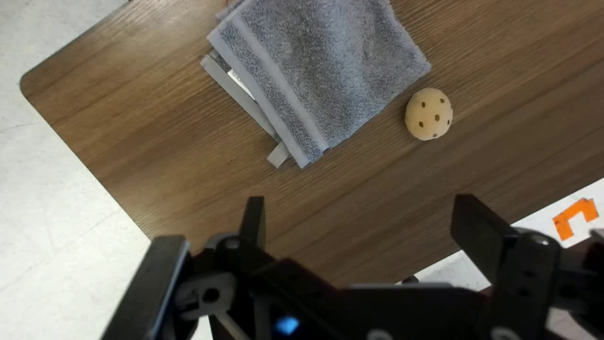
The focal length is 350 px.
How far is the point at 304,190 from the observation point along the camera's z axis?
41.3cm

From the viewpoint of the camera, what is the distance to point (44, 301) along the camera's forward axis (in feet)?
4.247

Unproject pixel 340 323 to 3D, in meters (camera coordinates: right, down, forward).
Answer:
(0.008, 0.032, 0.072)

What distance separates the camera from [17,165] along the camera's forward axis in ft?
3.641

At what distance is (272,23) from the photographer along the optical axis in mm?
338

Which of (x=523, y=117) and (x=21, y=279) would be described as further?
(x=21, y=279)

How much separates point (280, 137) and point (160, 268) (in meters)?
0.294

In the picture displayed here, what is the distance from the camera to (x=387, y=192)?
418mm

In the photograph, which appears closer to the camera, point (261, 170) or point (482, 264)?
point (482, 264)

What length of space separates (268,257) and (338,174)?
30.9 centimetres

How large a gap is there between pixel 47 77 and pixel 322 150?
0.293 metres

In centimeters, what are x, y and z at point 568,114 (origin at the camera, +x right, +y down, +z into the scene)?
(30.3, -6.5, 39.4)

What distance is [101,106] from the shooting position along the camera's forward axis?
1.205 feet

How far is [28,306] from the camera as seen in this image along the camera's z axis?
1.298m

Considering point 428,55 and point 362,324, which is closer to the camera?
point 362,324

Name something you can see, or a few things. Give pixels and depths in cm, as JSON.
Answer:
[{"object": "cookie", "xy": [429, 114], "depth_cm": 35.6}, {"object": "towel", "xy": [325, 66], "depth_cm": 35.2}, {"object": "table", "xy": [141, 132], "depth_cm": 38.0}]

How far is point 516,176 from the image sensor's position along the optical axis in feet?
1.368

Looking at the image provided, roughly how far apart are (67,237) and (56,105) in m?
1.057
